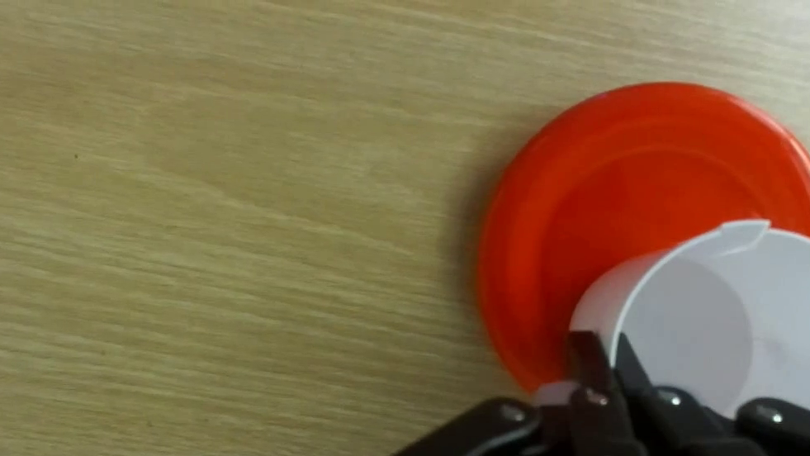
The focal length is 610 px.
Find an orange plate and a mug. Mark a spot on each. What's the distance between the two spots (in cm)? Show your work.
Orange plate: pixel (662, 159), depth ≈ 22.7 cm
Mug: pixel (750, 315), depth ≈ 20.7 cm
Gap in the image plane ≈ 6.3 cm
Depth gap = 22.7 − 20.7 = 2.0 cm
Distance = √(gap in the image plane² + depth gap²) = √(6.3² + 2.0²) = 6.6 cm
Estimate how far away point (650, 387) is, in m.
0.134
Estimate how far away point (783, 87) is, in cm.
24.7
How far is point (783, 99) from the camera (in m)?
0.247
